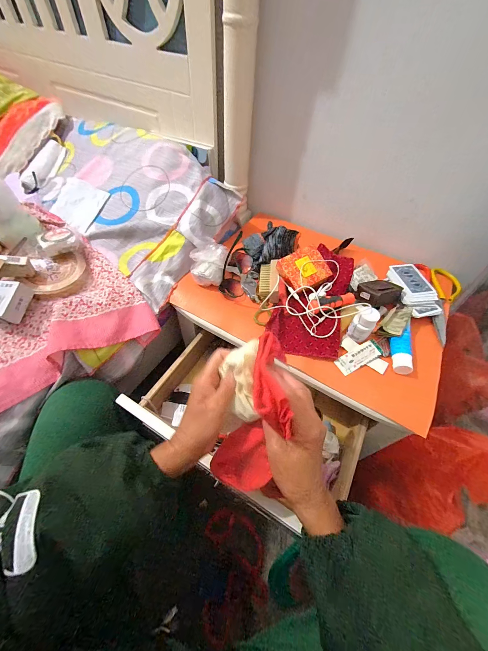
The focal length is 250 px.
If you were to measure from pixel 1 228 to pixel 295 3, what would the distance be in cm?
65.6

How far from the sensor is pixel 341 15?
422 mm

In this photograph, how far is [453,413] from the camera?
2.413 feet

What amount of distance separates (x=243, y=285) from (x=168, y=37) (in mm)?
540

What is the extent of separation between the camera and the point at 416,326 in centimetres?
48.0

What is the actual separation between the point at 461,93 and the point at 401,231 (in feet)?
0.752

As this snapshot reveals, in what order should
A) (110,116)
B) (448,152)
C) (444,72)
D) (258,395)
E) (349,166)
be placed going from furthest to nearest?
(110,116) > (349,166) > (448,152) > (444,72) > (258,395)

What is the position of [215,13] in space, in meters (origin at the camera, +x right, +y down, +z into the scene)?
(-0.051, -0.566, 0.463)

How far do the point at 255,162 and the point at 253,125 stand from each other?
0.248ft

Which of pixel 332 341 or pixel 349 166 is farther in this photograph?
pixel 349 166

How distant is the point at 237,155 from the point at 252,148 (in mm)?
38

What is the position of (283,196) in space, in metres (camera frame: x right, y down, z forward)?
(0.105, -0.338, 0.666)

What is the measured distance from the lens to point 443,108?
17.48 inches

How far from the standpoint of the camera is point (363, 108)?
0.493 metres

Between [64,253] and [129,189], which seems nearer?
[64,253]

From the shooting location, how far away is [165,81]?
1.936 ft

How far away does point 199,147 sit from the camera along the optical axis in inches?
24.39

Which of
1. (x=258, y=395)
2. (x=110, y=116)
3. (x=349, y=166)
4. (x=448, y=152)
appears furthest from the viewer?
(x=110, y=116)

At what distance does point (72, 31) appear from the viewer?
0.631 meters

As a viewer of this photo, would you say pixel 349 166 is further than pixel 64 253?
Yes

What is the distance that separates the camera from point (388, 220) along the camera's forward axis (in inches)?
22.56

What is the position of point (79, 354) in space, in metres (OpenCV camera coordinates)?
(-0.267, 0.048, 0.413)

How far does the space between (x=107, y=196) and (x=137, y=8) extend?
1.228 ft
